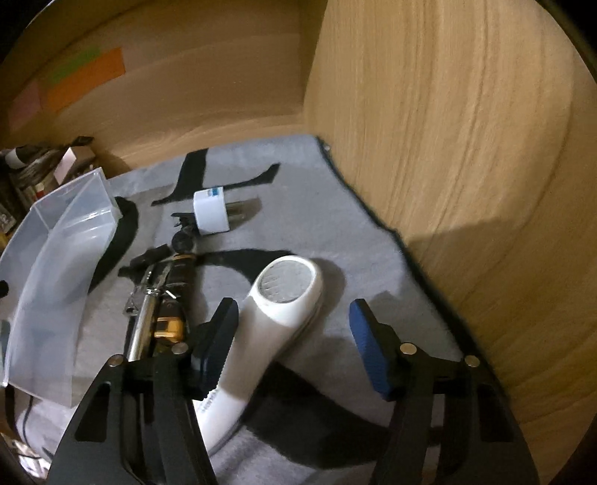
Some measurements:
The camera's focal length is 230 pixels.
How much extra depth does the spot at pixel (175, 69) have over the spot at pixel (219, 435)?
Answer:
0.181 meters
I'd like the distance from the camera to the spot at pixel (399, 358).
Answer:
0.068 meters
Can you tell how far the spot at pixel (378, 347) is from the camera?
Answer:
0.074 meters
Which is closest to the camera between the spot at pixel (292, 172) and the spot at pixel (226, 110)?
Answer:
The spot at pixel (292, 172)
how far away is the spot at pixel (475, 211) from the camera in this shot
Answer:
0.092 meters
